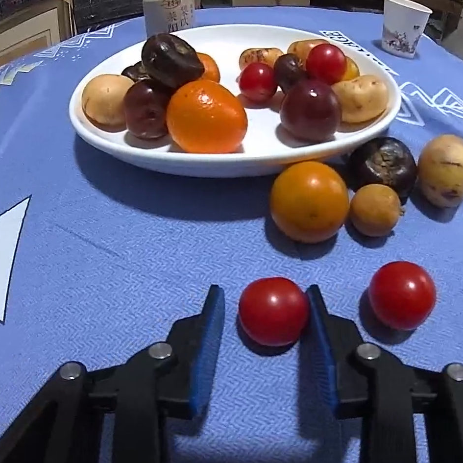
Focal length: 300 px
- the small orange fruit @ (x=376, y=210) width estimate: 2.6 centimetres
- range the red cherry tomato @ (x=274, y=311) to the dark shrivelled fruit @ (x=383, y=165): 11.2 centimetres
